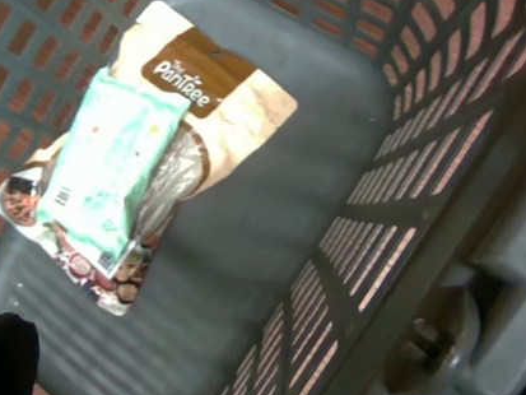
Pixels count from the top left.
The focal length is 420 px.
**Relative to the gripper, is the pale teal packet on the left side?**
yes

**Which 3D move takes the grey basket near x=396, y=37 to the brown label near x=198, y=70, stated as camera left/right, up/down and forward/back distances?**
left by 13.0 centimeters / down by 0.6 centimeters / forward by 5.3 centimeters

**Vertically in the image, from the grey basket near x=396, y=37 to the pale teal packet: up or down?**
down

